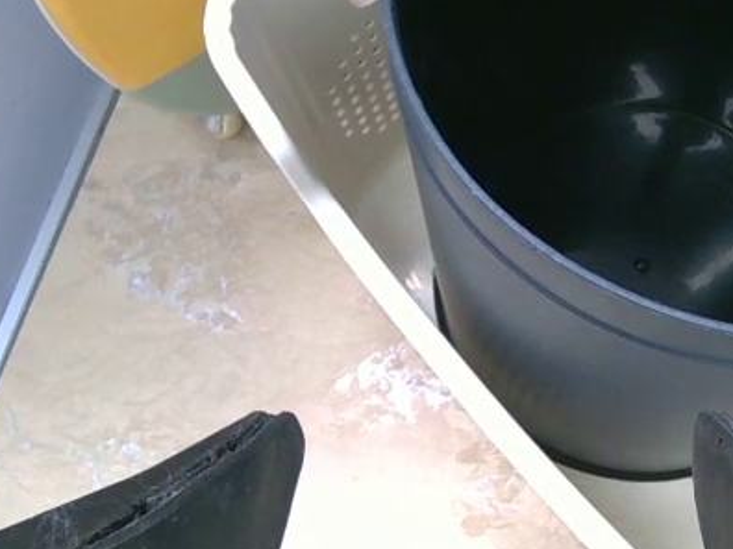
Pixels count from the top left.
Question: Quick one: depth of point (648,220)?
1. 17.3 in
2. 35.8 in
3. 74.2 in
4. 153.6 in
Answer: 1

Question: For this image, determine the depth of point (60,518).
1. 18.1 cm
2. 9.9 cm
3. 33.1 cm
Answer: 2

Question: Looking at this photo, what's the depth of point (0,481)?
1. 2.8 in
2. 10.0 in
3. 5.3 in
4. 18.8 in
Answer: 4

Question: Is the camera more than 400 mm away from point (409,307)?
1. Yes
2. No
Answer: 2

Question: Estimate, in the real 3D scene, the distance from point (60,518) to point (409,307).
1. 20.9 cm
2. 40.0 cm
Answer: 1

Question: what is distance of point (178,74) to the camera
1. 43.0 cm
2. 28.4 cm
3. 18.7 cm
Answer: 1

